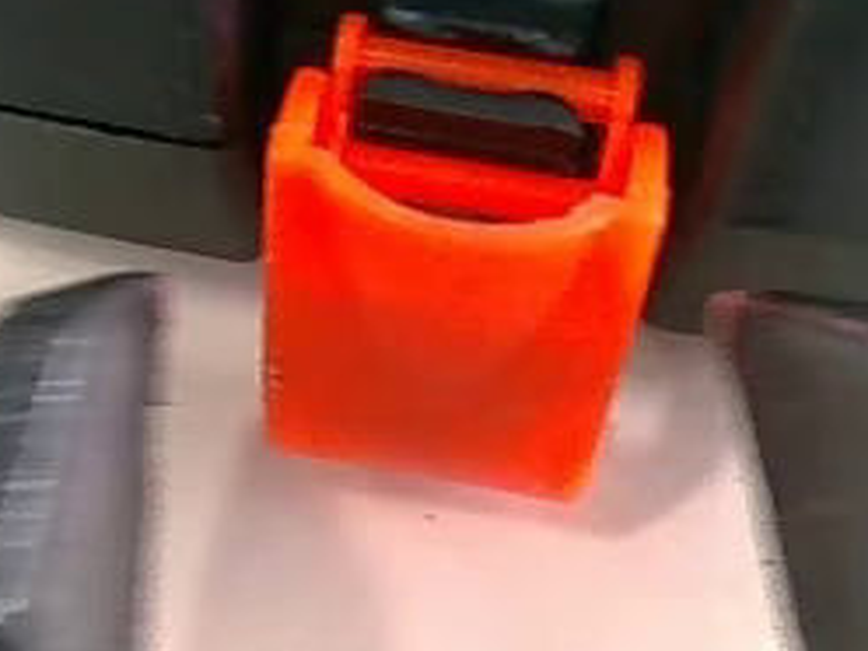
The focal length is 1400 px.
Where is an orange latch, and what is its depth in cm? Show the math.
Position in the image: (460, 267)
Edge pixels: (263, 225), (650, 289)
Apparent size = sqrt((650 - 263)**2 + (289 - 225)**2) = 392 px
True size ~ 2.8 cm
Depth = focal length * true size / apparent size = 1400 * 2.8 / 392 = 10.0 cm
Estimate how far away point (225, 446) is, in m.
0.132
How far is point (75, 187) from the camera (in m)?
0.124
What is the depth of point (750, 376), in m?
0.111
